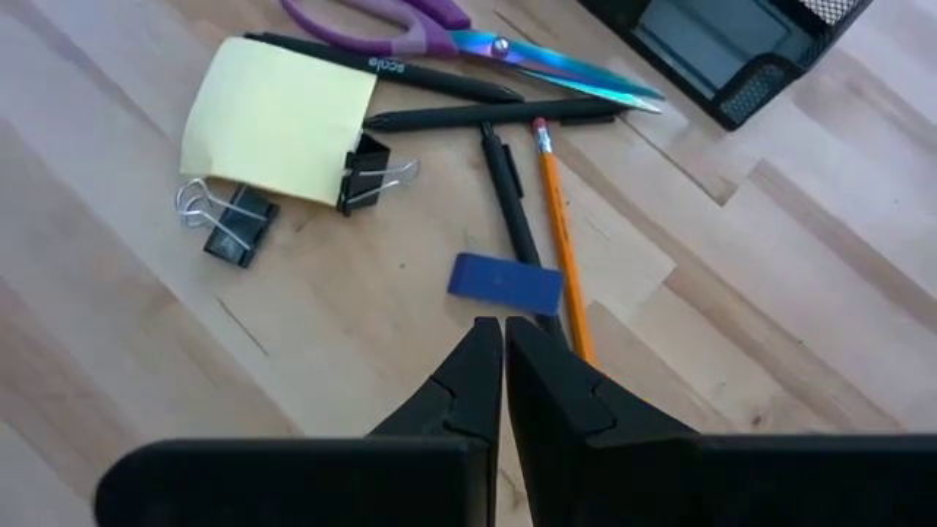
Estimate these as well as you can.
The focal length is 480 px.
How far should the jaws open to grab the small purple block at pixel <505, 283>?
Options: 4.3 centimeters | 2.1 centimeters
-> 2.1 centimeters
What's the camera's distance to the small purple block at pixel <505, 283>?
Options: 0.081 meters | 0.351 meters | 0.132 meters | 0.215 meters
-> 0.215 meters
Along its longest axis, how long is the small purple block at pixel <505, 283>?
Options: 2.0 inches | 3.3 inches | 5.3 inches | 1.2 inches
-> 2.0 inches
